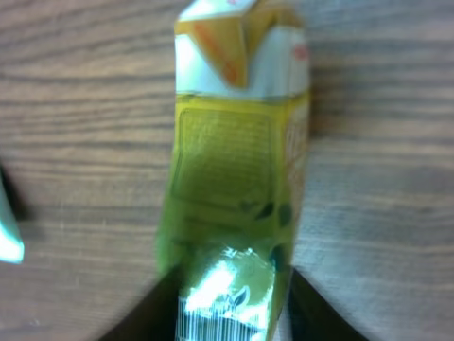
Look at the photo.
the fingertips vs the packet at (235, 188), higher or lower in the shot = lower
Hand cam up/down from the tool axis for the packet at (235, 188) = up
